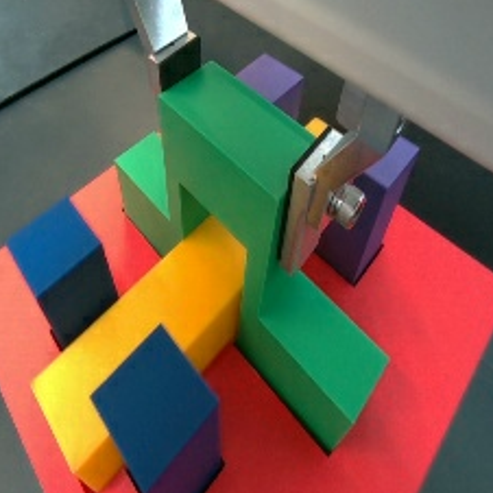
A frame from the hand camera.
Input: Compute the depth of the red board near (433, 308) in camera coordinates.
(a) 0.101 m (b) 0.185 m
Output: b
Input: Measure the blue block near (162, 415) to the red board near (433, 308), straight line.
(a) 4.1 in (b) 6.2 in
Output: b
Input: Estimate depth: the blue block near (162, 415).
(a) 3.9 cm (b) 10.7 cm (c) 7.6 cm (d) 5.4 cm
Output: b
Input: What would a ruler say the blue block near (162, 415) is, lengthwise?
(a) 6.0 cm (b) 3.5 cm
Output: a
